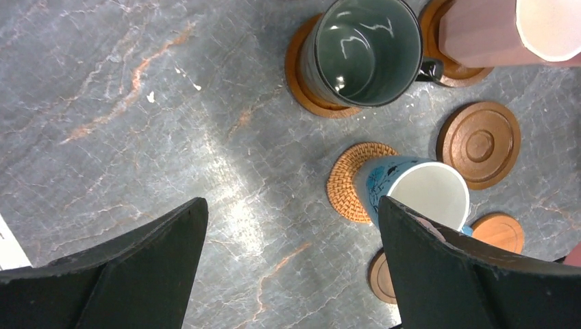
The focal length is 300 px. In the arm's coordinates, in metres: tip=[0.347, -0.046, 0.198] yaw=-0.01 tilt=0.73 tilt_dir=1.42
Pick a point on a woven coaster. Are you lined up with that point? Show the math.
Woven coaster: at (342, 195)
Going straight down, the gripper lands at: (271, 155)
Gap right in the image ~ 0.082 m
Gap up in the image ~ -0.049 m
Image right, in the arm's axes = (cos(yaw), sin(yaw)) = (cos(-0.01), sin(-0.01)) = (1.000, -0.010)
Image up, in the arm's axes = (-sin(yaw), cos(yaw)) = (0.010, 1.000)
Move = gap right * image right + gap up * image up = 0.082 * (1.000, -0.010) + (-0.049) * (0.010, 1.000) = (0.082, -0.050) m
Goal = tip + move = (0.347, -0.046) + (0.082, -0.050) = (0.429, -0.096) m
Length of the move = sqrt(0.082**2 + (-0.050)**2) = 0.096 m
Lined up (within 0.02 m)? 0.096 >= 0.02, so no
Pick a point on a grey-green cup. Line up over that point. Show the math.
Grey-green cup: at (364, 62)
Going straight down, the gripper lands at: (271, 155)
Gap right in the image ~ 0.099 m
Gap up in the image ~ 0.099 m
Image right, in the arm's axes = (cos(yaw), sin(yaw)) = (cos(-0.01), sin(-0.01)) = (1.000, -0.010)
Image up, in the arm's axes = (-sin(yaw), cos(yaw)) = (0.010, 1.000)
Move = gap right * image right + gap up * image up = 0.099 * (1.000, -0.010) + 0.099 * (0.010, 1.000) = (0.100, 0.098) m
Goal = tip + move = (0.347, -0.046) + (0.100, 0.098) = (0.447, 0.052) m
Length of the move = sqrt(0.100**2 + 0.098**2) = 0.140 m
Lined up to begin with (within 0.02 m)? 0.140 >= 0.02, so no
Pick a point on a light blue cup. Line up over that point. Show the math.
Light blue cup: at (414, 179)
Going straight down, the gripper lands at: (271, 155)
Gap right in the image ~ 0.123 m
Gap up in the image ~ -0.014 m
Image right, in the arm's axes = (cos(yaw), sin(yaw)) = (cos(-0.01), sin(-0.01)) = (1.000, -0.010)
Image up, in the arm's axes = (-sin(yaw), cos(yaw)) = (0.010, 1.000)
Move = gap right * image right + gap up * image up = 0.123 * (1.000, -0.010) + (-0.014) * (0.010, 1.000) = (0.123, -0.015) m
Goal = tip + move = (0.347, -0.046) + (0.123, -0.015) = (0.470, -0.061) m
Length of the move = sqrt(0.123**2 + (-0.015)**2) = 0.124 m
Lined up to begin with (within 0.02 m)? 0.124 >= 0.02, so no
